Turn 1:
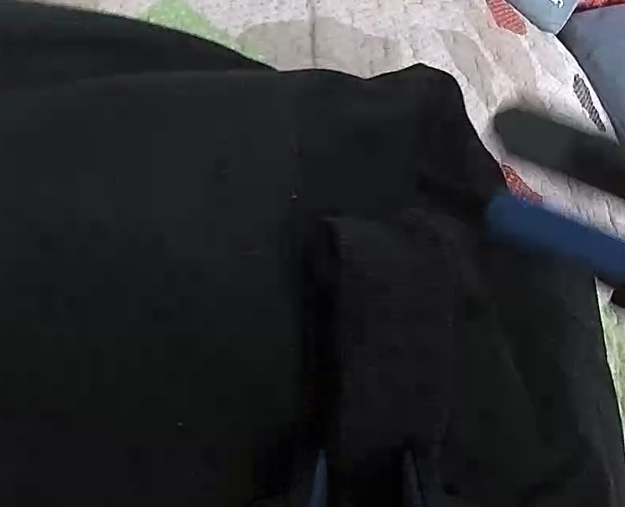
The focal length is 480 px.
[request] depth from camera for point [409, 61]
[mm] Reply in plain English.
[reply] 251 mm.
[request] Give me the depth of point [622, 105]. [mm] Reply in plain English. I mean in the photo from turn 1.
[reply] Estimated at 514 mm.
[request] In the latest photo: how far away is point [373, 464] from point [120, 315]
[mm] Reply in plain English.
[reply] Roughly 67 mm.
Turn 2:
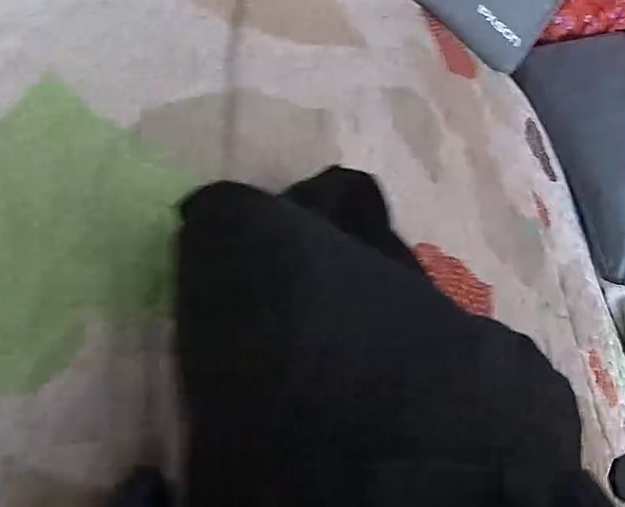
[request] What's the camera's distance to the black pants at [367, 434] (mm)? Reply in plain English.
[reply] 97 mm or so.
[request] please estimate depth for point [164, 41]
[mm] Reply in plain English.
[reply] Looks like 176 mm.
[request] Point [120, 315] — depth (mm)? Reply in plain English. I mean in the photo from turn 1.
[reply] 92 mm or so.
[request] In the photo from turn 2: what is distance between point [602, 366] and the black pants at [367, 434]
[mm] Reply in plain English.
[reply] About 400 mm apart.
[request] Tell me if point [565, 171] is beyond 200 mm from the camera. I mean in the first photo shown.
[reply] Nope.
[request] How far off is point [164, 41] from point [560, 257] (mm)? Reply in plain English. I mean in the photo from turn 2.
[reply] I'd say 394 mm.
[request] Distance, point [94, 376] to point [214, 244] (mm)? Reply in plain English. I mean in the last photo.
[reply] Best guess: 45 mm.
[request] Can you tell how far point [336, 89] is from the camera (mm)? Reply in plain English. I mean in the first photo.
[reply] Close to 165 mm.
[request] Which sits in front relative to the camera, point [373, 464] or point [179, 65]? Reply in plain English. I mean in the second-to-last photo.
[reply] Point [373, 464] is closer.
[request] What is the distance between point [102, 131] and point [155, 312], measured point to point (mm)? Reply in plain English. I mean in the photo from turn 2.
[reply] approx 62 mm
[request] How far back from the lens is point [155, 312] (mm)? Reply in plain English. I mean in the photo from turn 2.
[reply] The depth is 125 mm.
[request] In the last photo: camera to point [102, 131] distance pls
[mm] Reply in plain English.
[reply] Approximately 140 mm.
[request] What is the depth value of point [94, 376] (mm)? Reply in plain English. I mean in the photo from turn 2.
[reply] Close to 106 mm.
